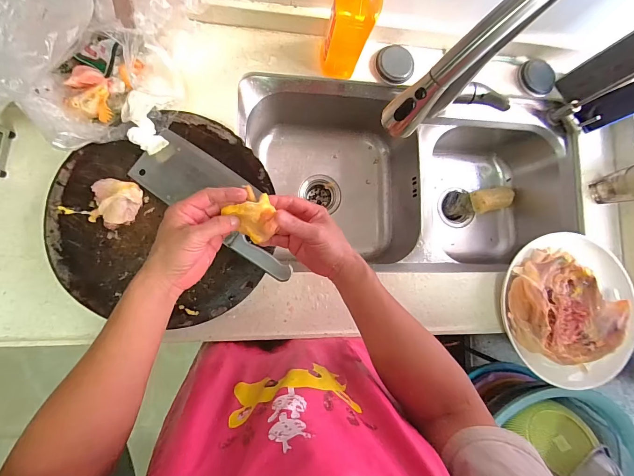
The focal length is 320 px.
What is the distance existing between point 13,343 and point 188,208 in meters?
0.435

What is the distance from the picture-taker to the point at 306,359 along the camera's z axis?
455mm

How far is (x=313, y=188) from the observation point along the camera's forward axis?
2.962ft

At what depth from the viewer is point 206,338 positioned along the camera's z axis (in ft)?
1.850

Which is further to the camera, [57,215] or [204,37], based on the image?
[204,37]

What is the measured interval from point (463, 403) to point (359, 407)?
118 mm

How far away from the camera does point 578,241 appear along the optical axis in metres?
0.695

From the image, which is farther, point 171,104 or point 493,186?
point 493,186

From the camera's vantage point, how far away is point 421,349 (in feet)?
1.309

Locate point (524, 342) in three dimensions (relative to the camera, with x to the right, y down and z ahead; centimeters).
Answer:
(38.7, 19.4, 60.7)

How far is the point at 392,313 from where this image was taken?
421 millimetres

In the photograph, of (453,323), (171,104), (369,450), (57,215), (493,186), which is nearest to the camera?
(369,450)

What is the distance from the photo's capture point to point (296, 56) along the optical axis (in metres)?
0.657

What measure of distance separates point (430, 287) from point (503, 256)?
12.94 inches

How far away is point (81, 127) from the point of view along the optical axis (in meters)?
0.490

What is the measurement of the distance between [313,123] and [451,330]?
1.916 ft

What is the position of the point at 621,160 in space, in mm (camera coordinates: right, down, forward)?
(695, -178, 735)

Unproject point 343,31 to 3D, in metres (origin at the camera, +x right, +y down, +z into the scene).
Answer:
(0.044, -0.341, 0.525)

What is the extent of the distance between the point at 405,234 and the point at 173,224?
537mm

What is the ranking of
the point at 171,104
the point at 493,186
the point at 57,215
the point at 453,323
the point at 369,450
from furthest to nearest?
the point at 493,186 → the point at 453,323 → the point at 171,104 → the point at 57,215 → the point at 369,450

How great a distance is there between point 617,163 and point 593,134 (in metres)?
0.084

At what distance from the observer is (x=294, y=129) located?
2.714 ft

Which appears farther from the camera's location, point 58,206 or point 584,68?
point 584,68
